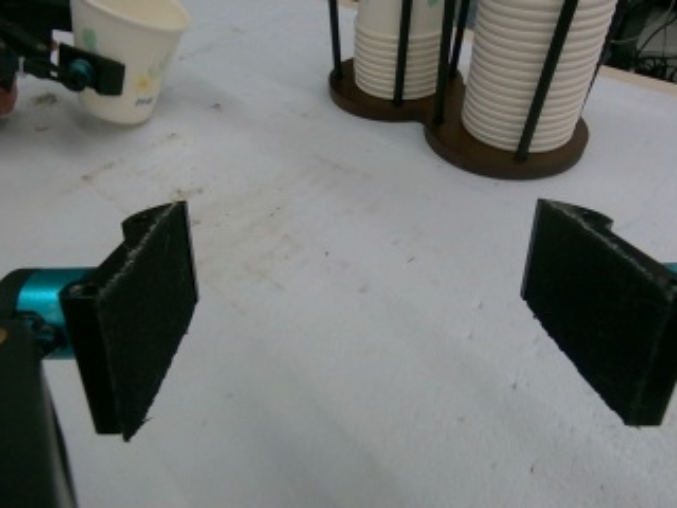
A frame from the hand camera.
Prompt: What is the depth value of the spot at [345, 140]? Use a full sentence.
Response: The distance between the lens and the spot at [345, 140] is 0.325 metres.

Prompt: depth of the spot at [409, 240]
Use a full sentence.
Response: As far as I can tell, the spot at [409, 240] is 0.252 metres from the camera.

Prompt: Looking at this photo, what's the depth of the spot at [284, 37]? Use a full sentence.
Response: From where the picture was taken, the spot at [284, 37] is about 0.473 metres away.

